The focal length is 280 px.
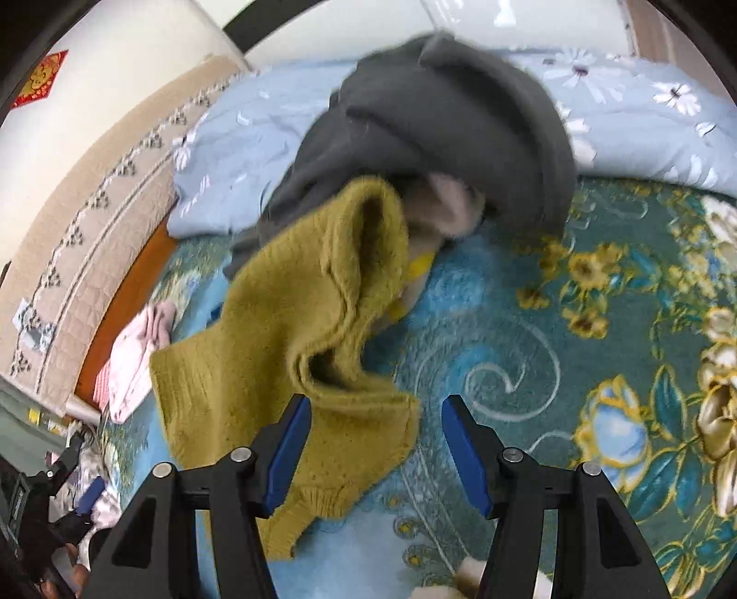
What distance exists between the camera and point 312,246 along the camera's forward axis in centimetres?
20.2

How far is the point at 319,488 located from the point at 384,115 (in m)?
0.282

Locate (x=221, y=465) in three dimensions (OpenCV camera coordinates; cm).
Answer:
(-4.3, 4.2, 6.5)

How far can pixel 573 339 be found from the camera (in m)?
0.189

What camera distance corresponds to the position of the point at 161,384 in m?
0.319

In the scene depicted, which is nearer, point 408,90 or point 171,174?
point 408,90

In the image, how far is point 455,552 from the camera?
0.467ft

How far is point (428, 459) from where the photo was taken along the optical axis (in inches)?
7.68

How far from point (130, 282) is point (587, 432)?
118.7cm

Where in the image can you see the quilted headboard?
(92, 220)

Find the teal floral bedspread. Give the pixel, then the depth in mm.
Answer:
[576,359], 180 mm

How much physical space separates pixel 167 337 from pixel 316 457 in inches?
19.29

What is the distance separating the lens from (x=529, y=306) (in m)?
0.222

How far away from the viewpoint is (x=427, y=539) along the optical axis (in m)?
0.156

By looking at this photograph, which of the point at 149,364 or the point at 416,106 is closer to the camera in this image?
the point at 416,106

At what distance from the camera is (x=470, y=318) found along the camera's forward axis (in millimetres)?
245

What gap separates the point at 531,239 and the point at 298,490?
1.039ft

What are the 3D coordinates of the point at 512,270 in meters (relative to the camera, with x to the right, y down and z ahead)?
(0.138, -0.046, 0.247)
